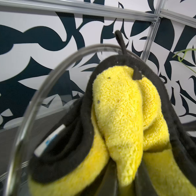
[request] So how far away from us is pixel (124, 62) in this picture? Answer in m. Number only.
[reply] 0.090
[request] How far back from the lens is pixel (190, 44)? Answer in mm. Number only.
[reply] 432
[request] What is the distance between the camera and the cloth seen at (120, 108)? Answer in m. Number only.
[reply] 0.075
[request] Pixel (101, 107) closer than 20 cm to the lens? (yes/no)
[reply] Yes
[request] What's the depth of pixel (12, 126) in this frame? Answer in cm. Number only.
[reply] 54.8
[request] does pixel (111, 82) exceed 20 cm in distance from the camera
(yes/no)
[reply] No
